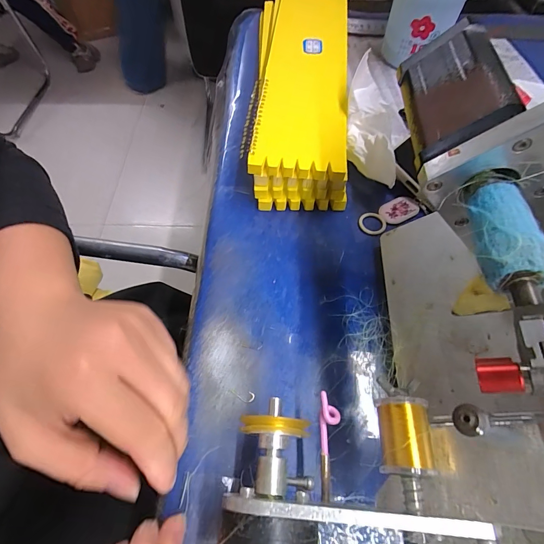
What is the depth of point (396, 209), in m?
0.307
